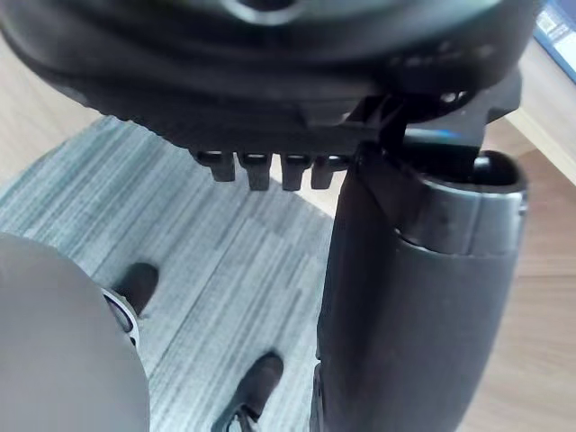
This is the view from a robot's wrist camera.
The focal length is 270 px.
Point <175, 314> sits 540 millimeters from the camera.
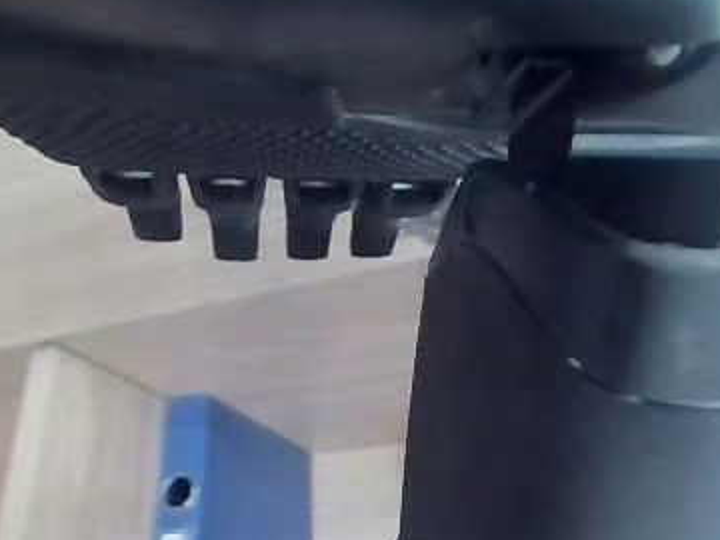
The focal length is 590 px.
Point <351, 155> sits 84 millimeters from the camera.
